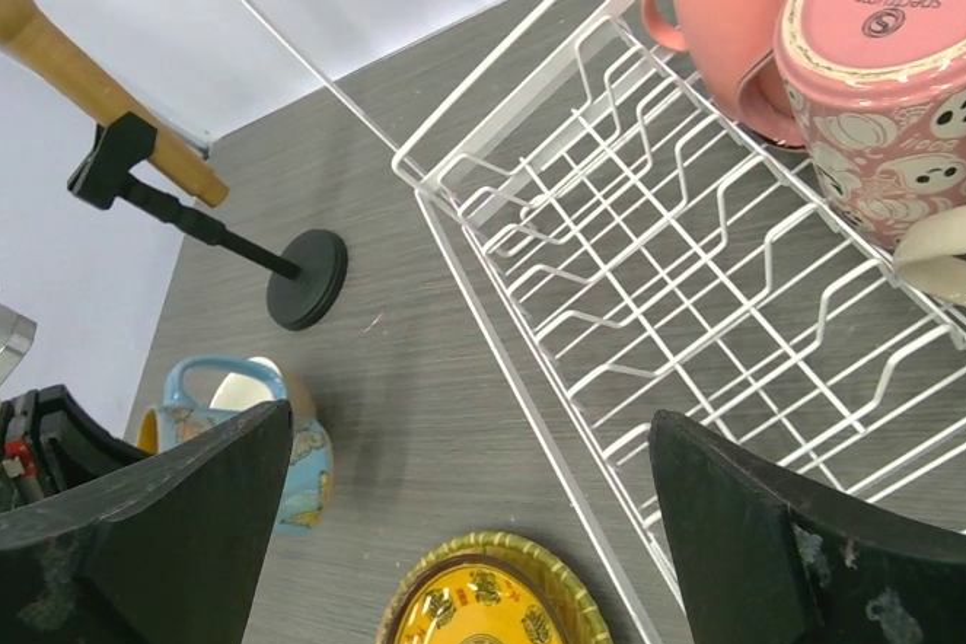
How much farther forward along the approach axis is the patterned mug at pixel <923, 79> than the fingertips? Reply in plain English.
Measured along the approach axis, the fingertips are short of the patterned mug at pixel <923, 79> by 0.110 m.
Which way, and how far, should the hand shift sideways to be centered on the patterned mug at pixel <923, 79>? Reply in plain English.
The lateral shift required before the jaws line up with the patterned mug at pixel <923, 79> is 0.143 m right.
